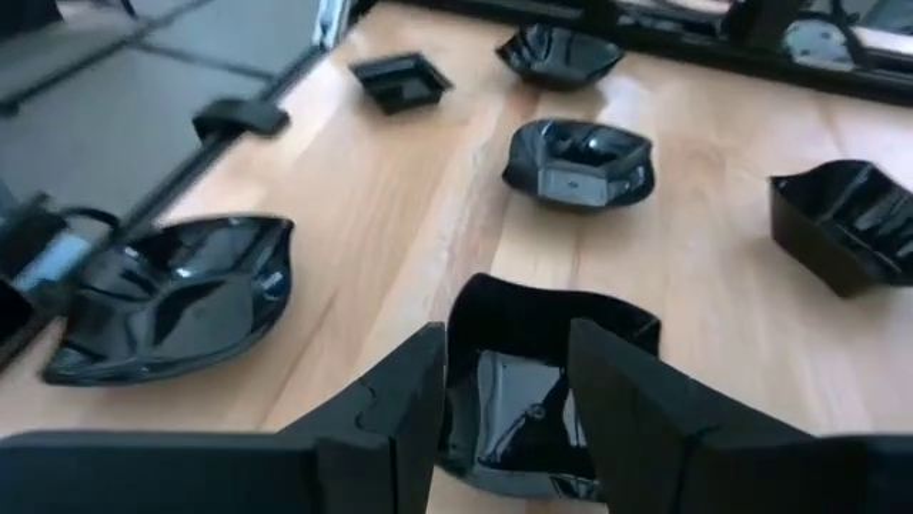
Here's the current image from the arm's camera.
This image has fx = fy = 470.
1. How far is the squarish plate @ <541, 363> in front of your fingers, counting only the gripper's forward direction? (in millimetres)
Close to 82 millimetres.
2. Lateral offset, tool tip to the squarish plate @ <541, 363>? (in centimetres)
Around 2.6 centimetres right.
